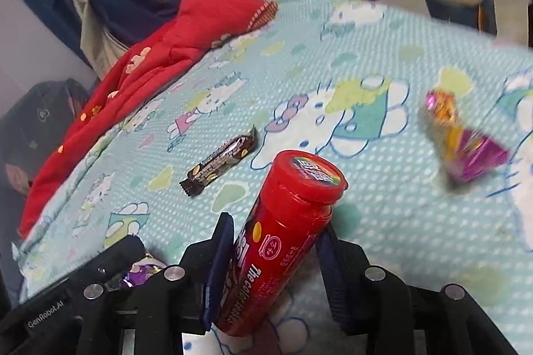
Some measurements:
Q1. How wide do my fingers need to spread to hold the red candy tube?
(A) 4.1 cm
(B) 6.0 cm
(C) 2.8 cm
A1. (C) 2.8 cm

Q2. Which is closer to the camera if you compare the red candy tube and the chocolate bar wrapper?
(A) the chocolate bar wrapper
(B) the red candy tube
A2. (B) the red candy tube

Q3. How far back from the lens is the cartoon-cat bedsheet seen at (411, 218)?
(A) 12.6 cm
(B) 7.5 cm
A3. (A) 12.6 cm

Q4. Compute the norm of the vector from the red candy tube seen at (282, 241) to the chocolate bar wrapper seen at (219, 165).
(A) 7.4 cm
(B) 13.9 cm
A4. (B) 13.9 cm

